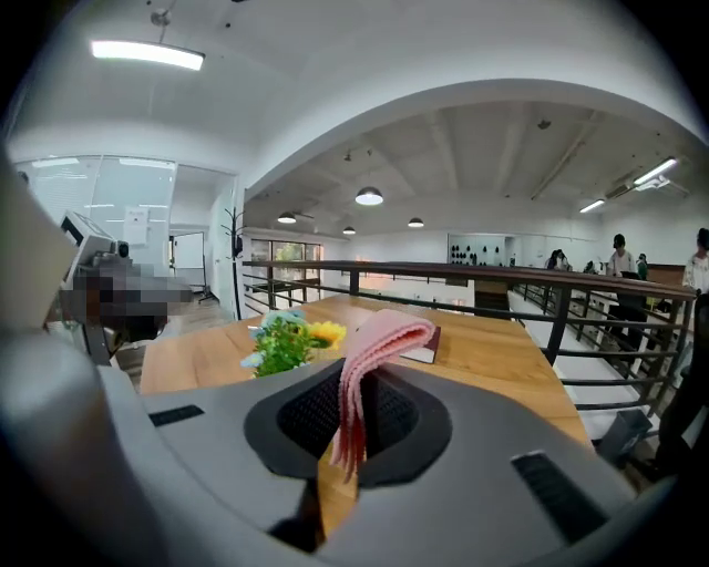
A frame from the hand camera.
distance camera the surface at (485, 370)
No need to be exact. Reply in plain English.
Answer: That's 310 millimetres.
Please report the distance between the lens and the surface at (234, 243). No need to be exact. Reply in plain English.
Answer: Somewhere near 1937 millimetres.
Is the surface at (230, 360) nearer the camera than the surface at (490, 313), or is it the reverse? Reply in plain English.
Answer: The surface at (230, 360) is closer to the camera.
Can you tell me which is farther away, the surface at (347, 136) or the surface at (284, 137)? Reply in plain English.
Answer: The surface at (284, 137) is the more distant one.
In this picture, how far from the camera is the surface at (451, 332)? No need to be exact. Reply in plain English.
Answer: Approximately 525 millimetres.
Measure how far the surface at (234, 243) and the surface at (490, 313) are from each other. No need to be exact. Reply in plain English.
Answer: Roughly 2690 millimetres.
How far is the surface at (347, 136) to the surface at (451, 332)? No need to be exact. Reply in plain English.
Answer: Just about 1614 millimetres.
